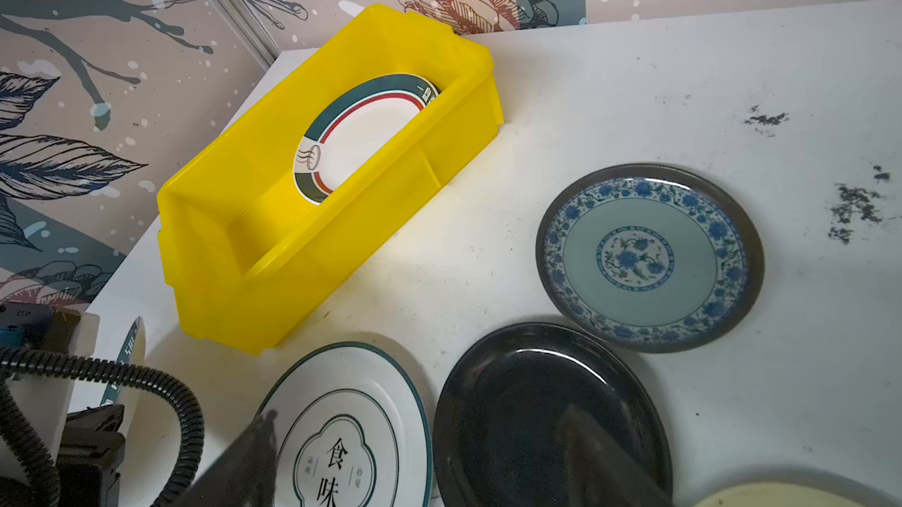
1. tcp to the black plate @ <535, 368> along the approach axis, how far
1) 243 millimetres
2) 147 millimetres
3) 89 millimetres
2) 147 millimetres
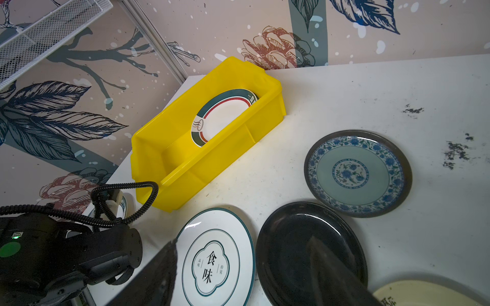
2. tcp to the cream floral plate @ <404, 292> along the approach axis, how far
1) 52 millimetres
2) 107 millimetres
1) 52 millimetres
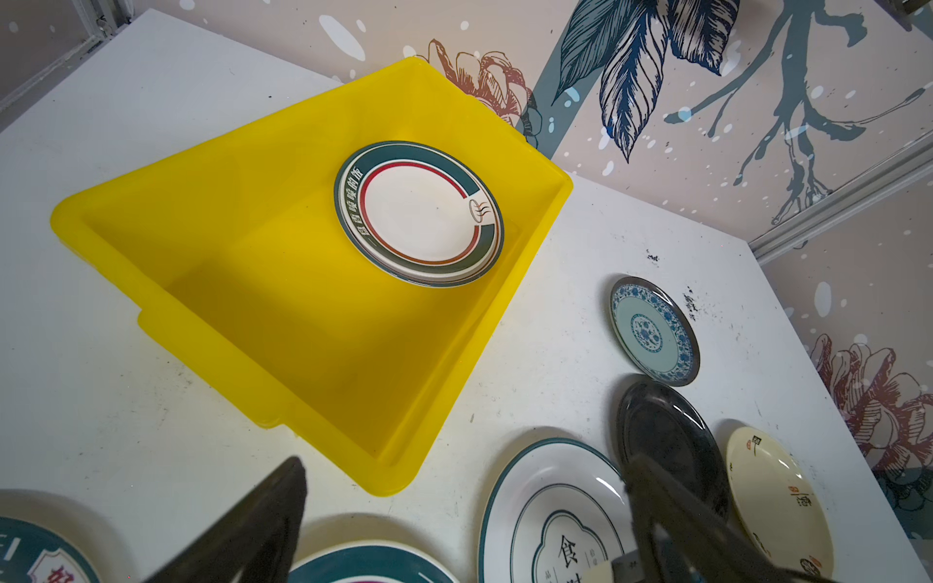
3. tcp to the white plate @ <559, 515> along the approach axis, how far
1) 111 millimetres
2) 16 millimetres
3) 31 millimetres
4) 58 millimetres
1) 111 millimetres
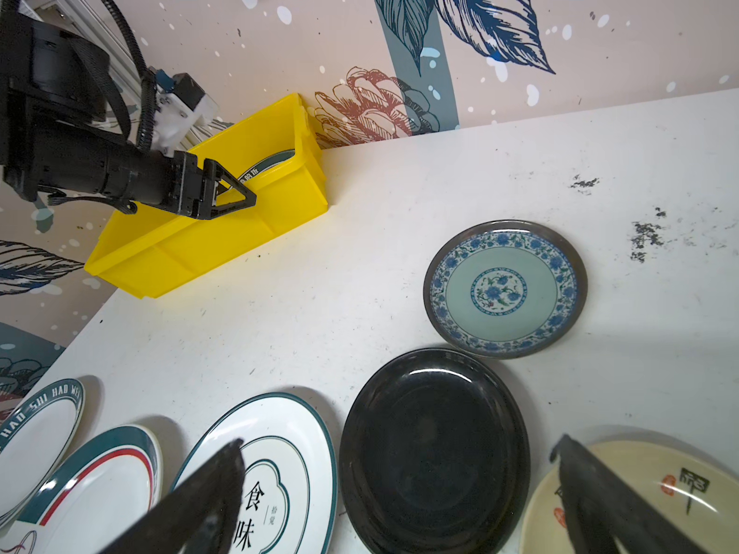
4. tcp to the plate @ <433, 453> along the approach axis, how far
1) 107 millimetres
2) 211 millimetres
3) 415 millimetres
1) 107 millimetres
